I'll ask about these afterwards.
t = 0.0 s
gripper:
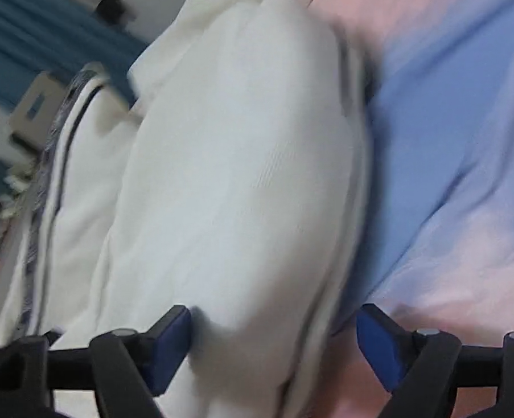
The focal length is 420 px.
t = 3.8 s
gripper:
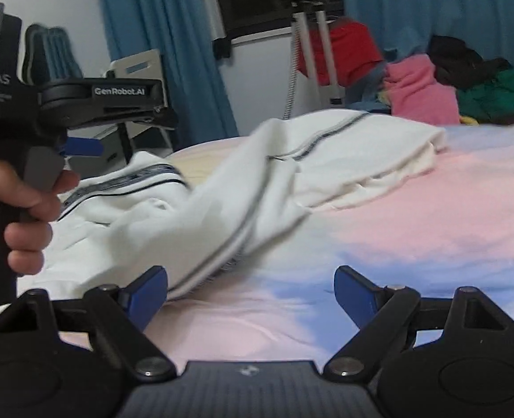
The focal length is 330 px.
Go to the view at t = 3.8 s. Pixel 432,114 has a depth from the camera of 1.09 meters.
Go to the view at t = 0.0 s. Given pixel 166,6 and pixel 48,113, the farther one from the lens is pixel 166,6.
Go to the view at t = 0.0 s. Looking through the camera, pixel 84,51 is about 1.82 meters away.
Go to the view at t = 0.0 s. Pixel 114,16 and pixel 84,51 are 0.22 meters apart.
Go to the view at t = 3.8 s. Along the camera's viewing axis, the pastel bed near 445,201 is 0.43 meters out.
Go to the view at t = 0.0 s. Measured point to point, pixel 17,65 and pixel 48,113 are 0.81 meters apart.
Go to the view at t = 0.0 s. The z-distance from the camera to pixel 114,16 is 1.76 meters.
